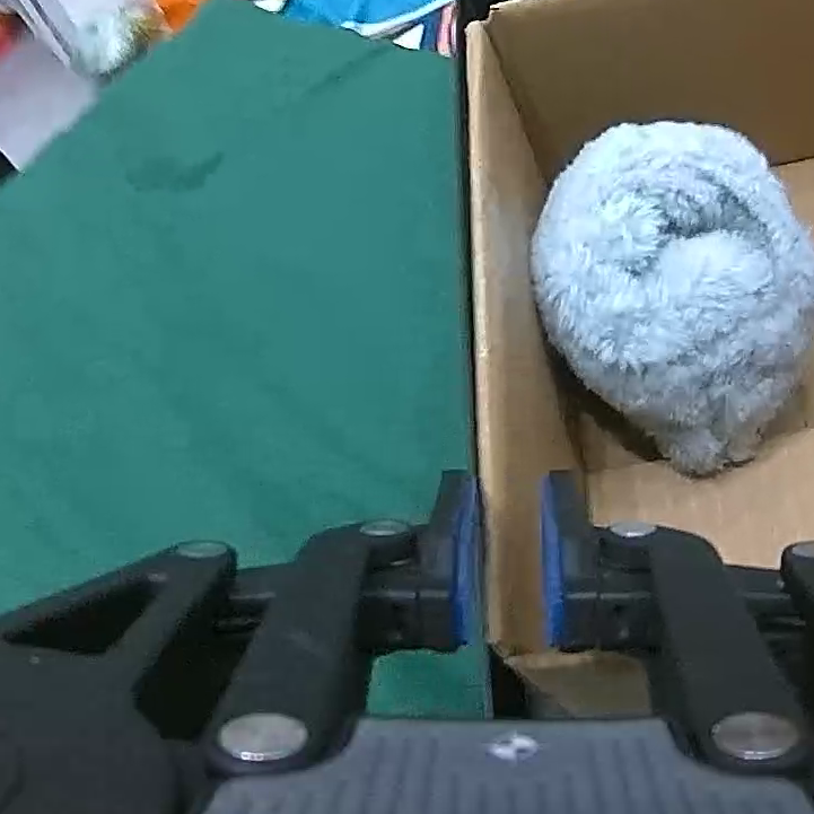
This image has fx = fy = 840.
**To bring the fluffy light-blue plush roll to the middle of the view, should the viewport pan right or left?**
Right

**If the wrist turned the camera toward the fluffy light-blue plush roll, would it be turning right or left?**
Right

